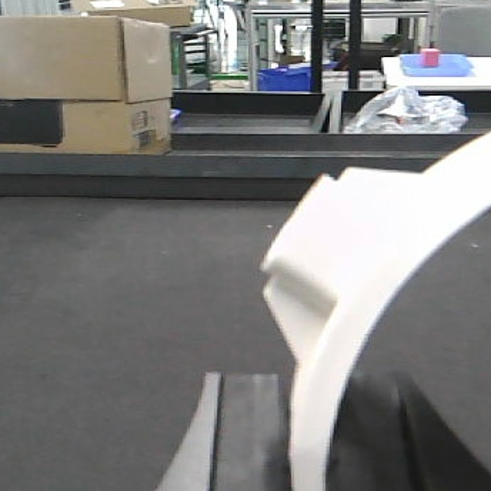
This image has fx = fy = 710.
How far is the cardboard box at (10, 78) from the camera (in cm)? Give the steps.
Real span ≈ 20.9 cm
Endpoints: (10, 17), (10, 150)
Apparent span = 150 - 17 = 133 px
Depth = focal length · real span / apparent span = 710 · 20.9 / 133 = 111.6 cm
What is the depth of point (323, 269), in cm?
9.3
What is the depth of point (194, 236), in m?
1.00
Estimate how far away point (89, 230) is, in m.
1.03
